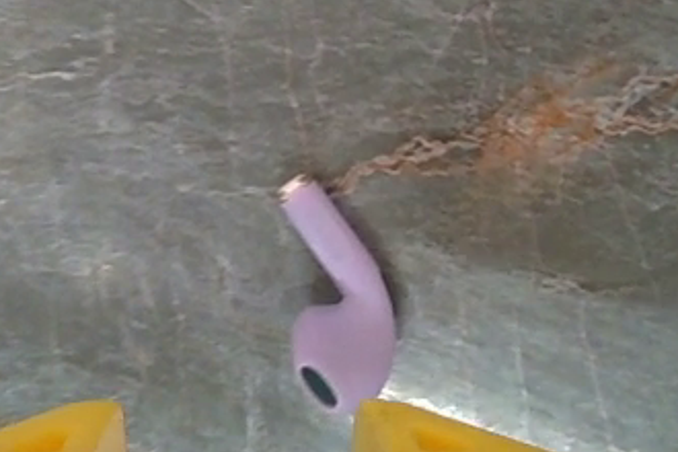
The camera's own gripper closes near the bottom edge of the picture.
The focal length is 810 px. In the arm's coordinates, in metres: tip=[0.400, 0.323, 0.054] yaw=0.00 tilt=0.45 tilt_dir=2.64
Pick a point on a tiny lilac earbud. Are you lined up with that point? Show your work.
Tiny lilac earbud: pixel (344, 344)
Where the gripper would land: (289, 363)
Offset right in the image ≈ 0.007 m
Offset up in the image ≈ 0.003 m
Image right, in the arm's axes = (cos(yaw), sin(yaw)) = (cos(0.00), sin(0.00)) = (1.000, 0.000)
Image up, in the arm's axes = (-sin(yaw), cos(yaw)) = (0.000, 1.000)
Move = offset right × image right + offset up × image up = 0.007 × (1.000, 0.000) + 0.003 × (0.000, 1.000) = (0.007, 0.003) m
New position = tip + move = (0.400, 0.323) + (0.007, 0.003) = (0.407, 0.326) m
Length of the move = √(0.007² + 0.003²) = 0.008 m
Lined up (within 0.02 m)? 0.008 < 0.02, so yes
